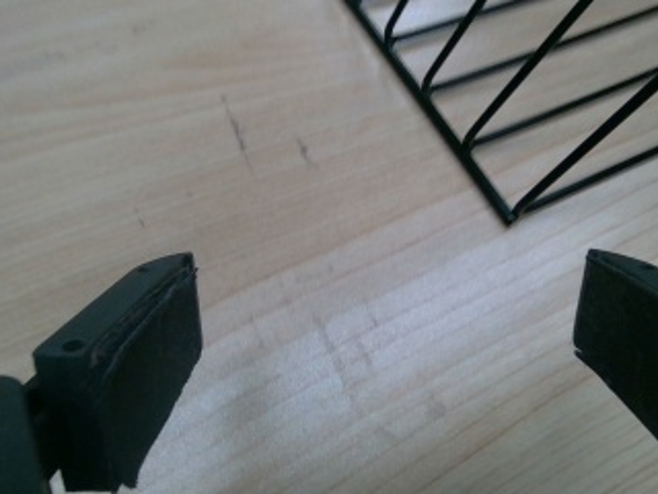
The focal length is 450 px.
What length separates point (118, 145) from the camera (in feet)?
0.57

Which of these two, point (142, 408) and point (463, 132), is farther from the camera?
point (463, 132)

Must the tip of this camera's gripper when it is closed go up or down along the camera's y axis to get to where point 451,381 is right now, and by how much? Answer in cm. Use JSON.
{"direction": "down", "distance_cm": 3.4}

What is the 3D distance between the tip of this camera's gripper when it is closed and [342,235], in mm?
46

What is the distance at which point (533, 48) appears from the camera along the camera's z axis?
0.19 meters

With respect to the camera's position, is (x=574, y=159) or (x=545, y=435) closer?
(x=545, y=435)

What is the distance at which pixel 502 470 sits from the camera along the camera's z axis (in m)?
0.12

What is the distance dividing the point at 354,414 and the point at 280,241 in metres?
0.06

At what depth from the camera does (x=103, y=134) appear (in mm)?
175

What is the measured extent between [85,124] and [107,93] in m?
0.02

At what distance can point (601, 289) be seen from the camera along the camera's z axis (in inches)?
3.36

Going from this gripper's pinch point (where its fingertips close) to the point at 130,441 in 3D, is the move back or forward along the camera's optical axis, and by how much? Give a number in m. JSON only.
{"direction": "back", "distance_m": 0.048}

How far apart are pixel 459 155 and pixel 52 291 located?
0.495ft

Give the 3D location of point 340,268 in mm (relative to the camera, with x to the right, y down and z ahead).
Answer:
(4, 7, 151)

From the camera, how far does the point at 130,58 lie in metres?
0.19

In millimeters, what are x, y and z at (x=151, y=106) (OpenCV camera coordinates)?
(-71, -57, 181)

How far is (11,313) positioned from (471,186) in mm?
163

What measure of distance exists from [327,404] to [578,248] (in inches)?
4.00

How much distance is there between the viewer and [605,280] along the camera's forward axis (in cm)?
8.4

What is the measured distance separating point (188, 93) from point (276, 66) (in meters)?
0.04

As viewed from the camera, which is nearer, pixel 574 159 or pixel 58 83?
pixel 574 159

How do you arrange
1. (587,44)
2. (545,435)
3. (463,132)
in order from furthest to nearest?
(587,44) > (463,132) > (545,435)

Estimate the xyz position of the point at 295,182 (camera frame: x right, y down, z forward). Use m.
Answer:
(-0.012, -0.024, 0.166)

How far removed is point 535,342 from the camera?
139 mm

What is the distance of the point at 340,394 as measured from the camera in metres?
0.13

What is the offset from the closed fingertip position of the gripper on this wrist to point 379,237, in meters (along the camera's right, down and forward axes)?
(0.005, -0.011, 0.043)

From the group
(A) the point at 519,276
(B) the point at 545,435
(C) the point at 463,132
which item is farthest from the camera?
(C) the point at 463,132
